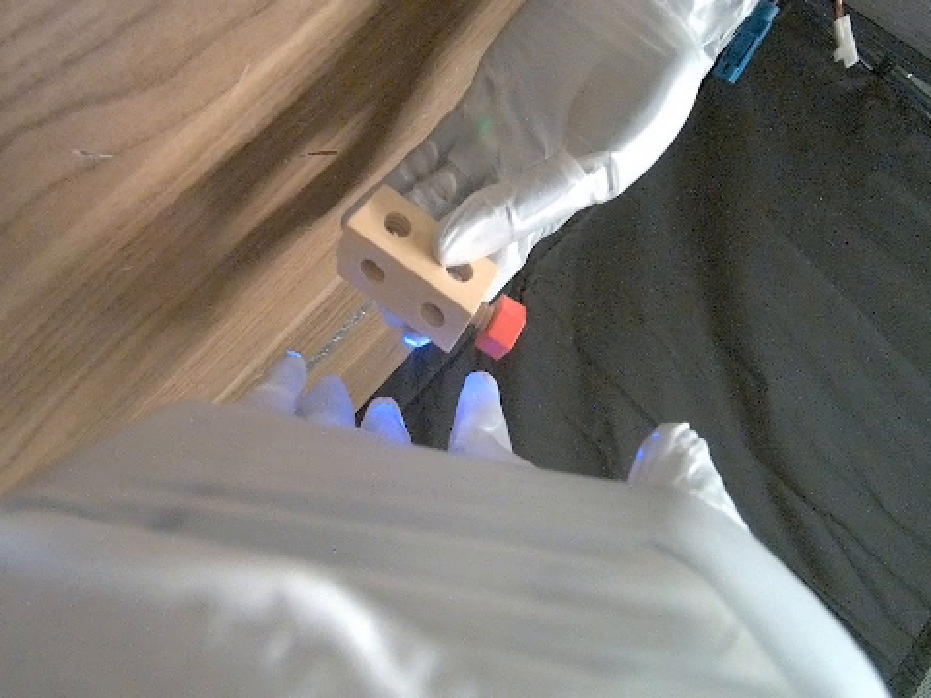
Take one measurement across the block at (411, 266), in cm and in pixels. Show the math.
Actual size ≈ 7.0 cm
Edges: (348, 220), (476, 313)
Apparent size = sqrt((476 - 348)^2 + (313 - 220)^2) = 158 px
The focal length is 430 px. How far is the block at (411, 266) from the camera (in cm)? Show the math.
Depth = focal length * actual size / apparent size = 430 * 7.0 / 158 = 19.1 cm
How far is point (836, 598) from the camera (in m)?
0.64
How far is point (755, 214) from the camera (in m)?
0.75
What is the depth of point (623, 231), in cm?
74.4
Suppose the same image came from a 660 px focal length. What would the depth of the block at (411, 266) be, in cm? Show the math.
Depth = focal length * actual size / apparent size = 660 * 7.0 / 158 = 29.2 cm
